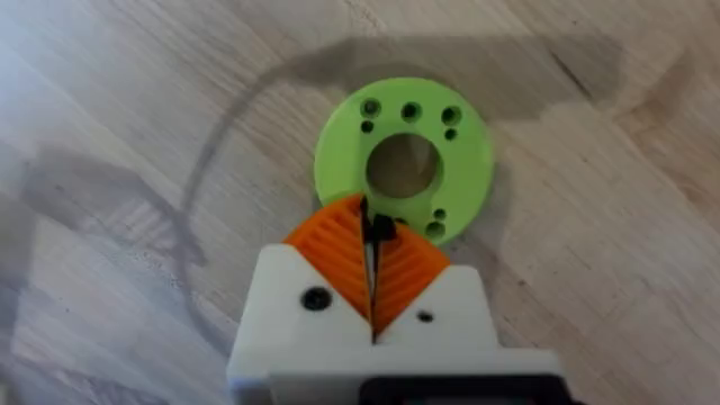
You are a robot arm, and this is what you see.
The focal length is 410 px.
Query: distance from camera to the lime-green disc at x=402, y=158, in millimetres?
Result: 217 millimetres, roughly.
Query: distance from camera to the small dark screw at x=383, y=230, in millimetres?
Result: 185 millimetres, roughly.
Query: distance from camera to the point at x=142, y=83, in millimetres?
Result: 211 millimetres, roughly.
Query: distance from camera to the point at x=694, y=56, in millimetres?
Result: 204 millimetres, roughly.
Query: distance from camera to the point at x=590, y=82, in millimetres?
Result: 208 millimetres, roughly.
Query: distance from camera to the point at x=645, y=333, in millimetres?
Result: 245 millimetres, roughly.
